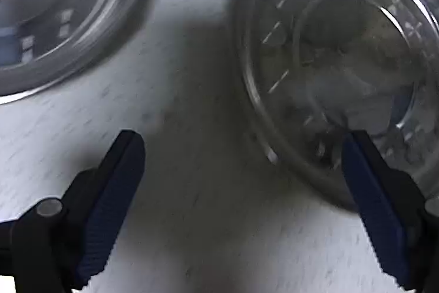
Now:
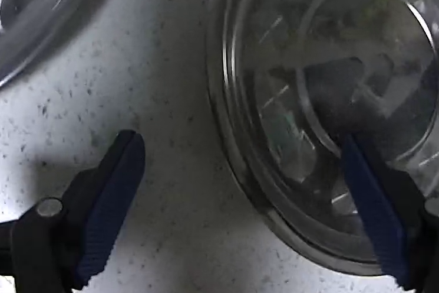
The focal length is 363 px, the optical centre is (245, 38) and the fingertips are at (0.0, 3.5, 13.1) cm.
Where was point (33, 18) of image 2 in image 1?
[91, 28]
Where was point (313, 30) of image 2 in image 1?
[304, 32]
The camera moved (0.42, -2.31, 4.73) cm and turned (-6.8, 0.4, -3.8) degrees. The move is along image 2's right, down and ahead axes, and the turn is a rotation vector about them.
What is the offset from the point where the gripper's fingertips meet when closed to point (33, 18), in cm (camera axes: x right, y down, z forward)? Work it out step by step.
In image 1: (91, 28)
Lens distortion: too large to triangulate
Depth ≈ 11.3 cm
Right of the camera ≈ -7.5 cm
Down from the camera ≈ -0.7 cm
From the fingertips = (right, down, depth) - fingertips = (-7.5, -0.7, 11.3) - (0.0, 3.5, 13.1) = (-7.5, -4.2, -1.8) cm
Between the fingers? no
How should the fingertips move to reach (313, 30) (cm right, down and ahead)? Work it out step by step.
In image 1: (304, 32)
Lens distortion: small
Without the rotation = (304, 32) rotated by (6.8, -0.4, 3.8) degrees = (304, -7)
Shift in y = -7 - 30 = -37 px
Pixels from centre = -7 - 38 = -45 px
Depth = (focal length · move down - pixels from centre · move ahead) / shift = (363 · (-2.31) - (-45) · 4.73) / (-37) = (-838.53 - (-212.85)) / (-37) = -625.68 / (-37) = 16.9 cm
Right of the camera = (x - centre x) · depth / focal length = (313 - 245) · 16.9 / 363 = 3.2 cm
Down from the camera = (y - centre y) · depth / focal length = (30 - 38) · 16.9 / 363 = -0.4 cm
From the fingertips = (right, down, depth) - fingertips = (3.2, -0.4, 16.9) - (0.0, 3.5, 13.1) = (3.2, -3.9, 3.8) cm
Between the fingers? no
